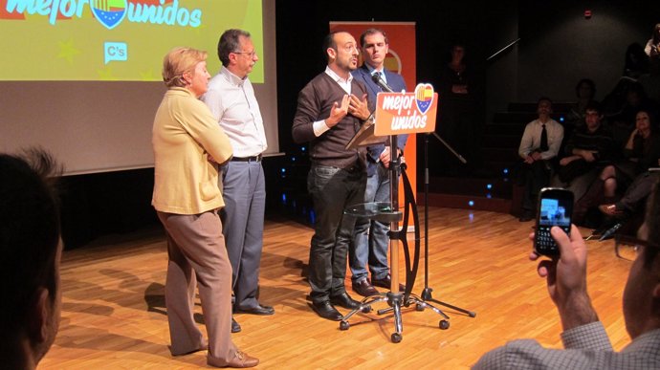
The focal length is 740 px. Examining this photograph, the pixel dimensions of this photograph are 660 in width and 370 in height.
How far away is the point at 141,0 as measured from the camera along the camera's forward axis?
5.54 meters

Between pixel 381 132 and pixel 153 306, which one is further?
pixel 153 306

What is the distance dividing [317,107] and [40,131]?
2.24 meters

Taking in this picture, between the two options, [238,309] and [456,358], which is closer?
[456,358]

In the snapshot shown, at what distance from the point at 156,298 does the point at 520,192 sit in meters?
4.29

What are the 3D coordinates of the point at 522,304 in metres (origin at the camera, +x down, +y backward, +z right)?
(0.73, -4.54, 1.17)

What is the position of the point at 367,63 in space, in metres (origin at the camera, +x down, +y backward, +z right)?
(-0.79, -4.81, 0.24)

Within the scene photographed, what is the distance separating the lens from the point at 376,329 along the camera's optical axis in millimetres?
4082

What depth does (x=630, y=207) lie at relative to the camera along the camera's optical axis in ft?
21.0

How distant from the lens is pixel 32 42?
5051mm

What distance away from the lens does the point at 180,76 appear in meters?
3.45

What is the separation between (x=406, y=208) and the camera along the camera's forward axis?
4246 millimetres

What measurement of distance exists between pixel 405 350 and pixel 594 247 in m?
3.06

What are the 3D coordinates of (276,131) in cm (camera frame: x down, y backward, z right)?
(-49, -682, -49)

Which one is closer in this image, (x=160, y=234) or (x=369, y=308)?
(x=369, y=308)

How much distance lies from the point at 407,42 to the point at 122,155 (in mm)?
2647

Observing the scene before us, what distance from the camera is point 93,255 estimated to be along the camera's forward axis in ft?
20.2

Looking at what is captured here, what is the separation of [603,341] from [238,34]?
121 inches

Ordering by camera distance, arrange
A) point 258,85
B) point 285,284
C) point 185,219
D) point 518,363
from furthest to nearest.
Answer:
1. point 258,85
2. point 285,284
3. point 185,219
4. point 518,363

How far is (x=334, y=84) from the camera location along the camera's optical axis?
14.0 ft

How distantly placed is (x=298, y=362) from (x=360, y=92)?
1.65 meters

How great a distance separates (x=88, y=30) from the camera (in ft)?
17.5

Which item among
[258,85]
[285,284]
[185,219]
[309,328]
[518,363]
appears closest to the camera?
[518,363]
